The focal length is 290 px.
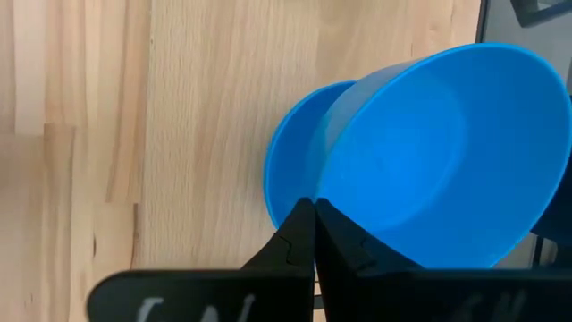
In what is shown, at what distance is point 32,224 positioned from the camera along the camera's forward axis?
29.0cm

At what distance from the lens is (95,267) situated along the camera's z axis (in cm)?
31.3

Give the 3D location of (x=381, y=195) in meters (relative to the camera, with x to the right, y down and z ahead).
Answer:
(0.052, 0.018, 0.163)

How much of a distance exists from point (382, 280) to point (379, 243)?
0.076 feet

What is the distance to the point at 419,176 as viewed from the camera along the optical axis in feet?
0.55

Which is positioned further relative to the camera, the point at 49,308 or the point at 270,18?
the point at 49,308

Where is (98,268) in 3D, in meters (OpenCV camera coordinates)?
(-0.209, 0.115, 0.315)

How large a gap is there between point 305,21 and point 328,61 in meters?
0.03

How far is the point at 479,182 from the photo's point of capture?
6.18 inches

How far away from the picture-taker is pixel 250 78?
0.669 ft

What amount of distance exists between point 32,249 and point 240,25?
308mm

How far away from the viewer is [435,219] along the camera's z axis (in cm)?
16.5

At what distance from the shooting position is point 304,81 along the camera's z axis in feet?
0.71

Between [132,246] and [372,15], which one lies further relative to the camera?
[132,246]

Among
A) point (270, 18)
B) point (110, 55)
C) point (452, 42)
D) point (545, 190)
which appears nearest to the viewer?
point (545, 190)

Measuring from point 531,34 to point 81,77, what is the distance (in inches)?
53.75

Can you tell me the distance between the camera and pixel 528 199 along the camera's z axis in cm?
14.0

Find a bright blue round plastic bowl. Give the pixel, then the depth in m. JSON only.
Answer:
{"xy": [447, 161], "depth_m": 0.166}
